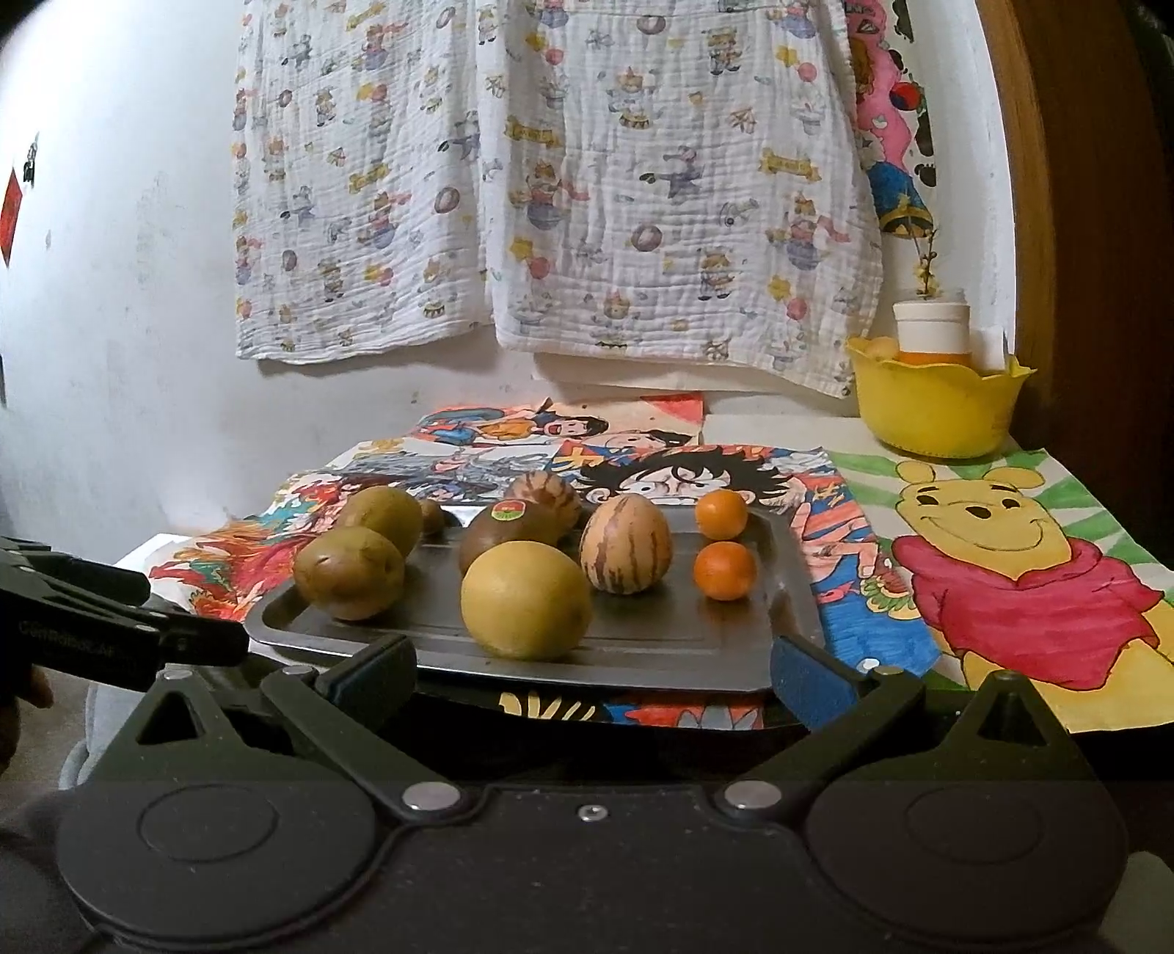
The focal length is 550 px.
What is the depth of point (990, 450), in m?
0.437
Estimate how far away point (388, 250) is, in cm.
68.4
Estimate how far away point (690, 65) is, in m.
0.490
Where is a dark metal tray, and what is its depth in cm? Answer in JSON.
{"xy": [786, 588], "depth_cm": 27.1}
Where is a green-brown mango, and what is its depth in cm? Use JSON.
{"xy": [351, 573], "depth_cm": 26.4}
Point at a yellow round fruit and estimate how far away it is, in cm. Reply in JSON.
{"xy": [525, 599], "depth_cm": 22.4}
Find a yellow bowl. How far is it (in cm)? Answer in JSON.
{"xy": [936, 404], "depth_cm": 42.7}
